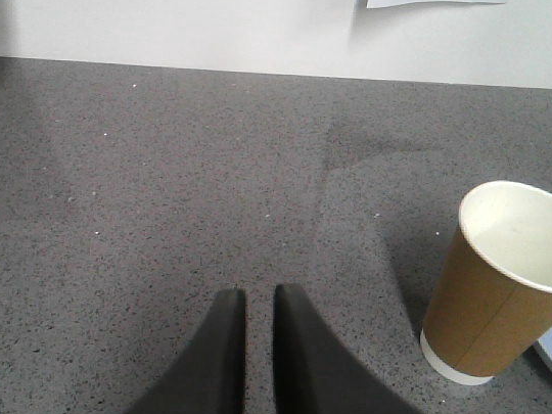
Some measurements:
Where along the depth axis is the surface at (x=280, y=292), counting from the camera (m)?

Its depth is about 0.115 meters.

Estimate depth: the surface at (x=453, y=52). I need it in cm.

66.8 centimeters, roughly.

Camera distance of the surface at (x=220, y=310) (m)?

Depth: 0.102 meters.

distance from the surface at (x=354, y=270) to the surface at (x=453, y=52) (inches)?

Looks like 14.9 inches.

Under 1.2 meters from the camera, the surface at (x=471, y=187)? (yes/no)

Yes.

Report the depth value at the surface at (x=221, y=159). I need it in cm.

Looks like 53.9 centimeters.

